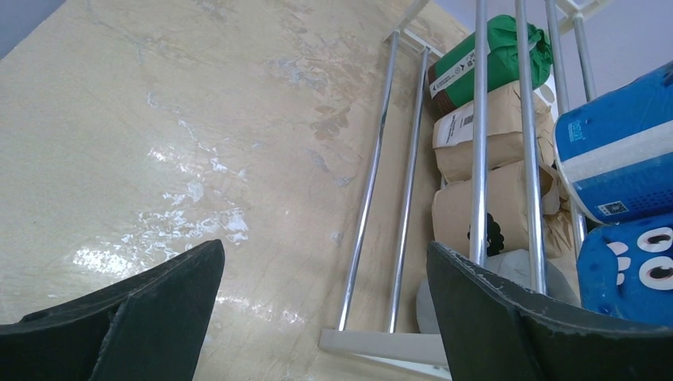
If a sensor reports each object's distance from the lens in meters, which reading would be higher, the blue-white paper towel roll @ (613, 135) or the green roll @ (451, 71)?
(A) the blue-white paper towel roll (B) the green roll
B
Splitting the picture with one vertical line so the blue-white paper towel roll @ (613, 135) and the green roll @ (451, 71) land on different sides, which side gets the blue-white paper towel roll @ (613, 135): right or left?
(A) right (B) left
A
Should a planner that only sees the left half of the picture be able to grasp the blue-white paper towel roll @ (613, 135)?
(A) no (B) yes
A
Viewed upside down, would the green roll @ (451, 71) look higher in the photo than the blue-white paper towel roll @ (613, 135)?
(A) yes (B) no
B
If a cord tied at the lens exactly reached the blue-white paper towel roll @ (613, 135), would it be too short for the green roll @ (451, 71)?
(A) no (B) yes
B
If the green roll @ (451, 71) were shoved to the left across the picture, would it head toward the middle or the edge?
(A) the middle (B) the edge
A
